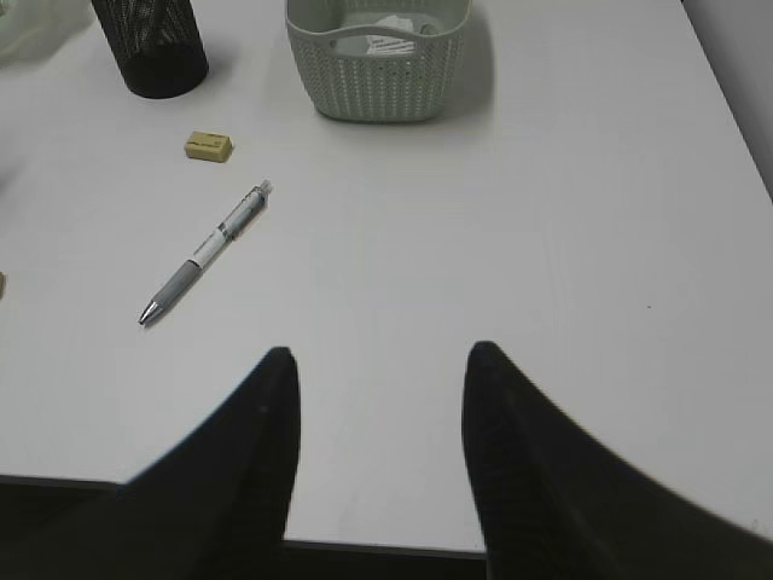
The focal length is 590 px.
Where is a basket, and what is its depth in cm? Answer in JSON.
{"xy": [399, 83], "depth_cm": 47.9}
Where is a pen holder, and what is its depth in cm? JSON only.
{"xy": [153, 39], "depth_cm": 50.5}
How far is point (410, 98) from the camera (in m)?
0.49
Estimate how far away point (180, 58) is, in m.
0.53
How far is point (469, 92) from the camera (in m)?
0.54
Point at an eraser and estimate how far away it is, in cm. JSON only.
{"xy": [205, 145], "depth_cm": 49.0}
